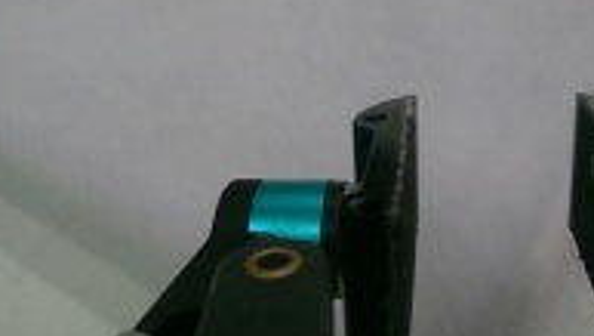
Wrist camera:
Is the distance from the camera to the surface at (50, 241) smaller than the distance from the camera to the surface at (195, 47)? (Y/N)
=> Y
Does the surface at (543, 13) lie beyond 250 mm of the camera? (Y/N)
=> N
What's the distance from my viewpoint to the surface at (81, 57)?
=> The depth at the surface at (81, 57) is 242 mm.
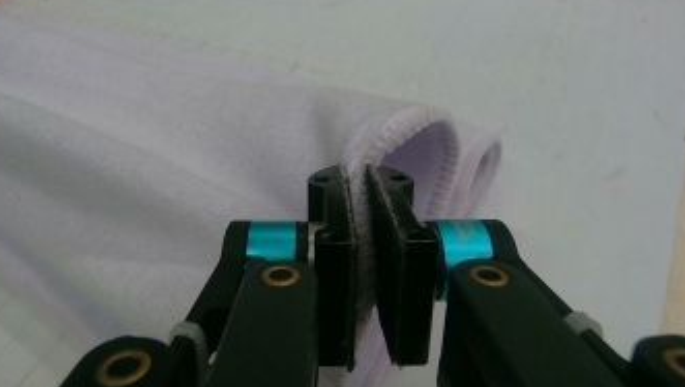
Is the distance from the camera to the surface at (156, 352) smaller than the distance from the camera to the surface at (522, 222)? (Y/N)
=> Y
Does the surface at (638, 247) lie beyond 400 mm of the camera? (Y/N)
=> N
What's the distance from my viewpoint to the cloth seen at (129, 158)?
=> The depth at the cloth seen at (129, 158) is 170 mm.
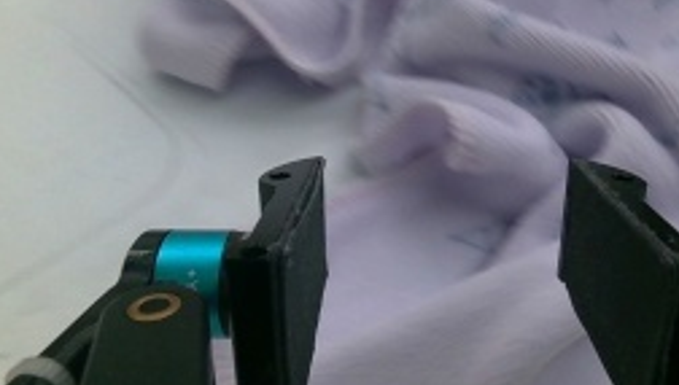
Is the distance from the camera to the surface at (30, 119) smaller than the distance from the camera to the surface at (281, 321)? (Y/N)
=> N
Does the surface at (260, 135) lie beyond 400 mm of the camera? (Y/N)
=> N
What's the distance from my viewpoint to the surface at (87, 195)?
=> The depth at the surface at (87, 195) is 188 mm.
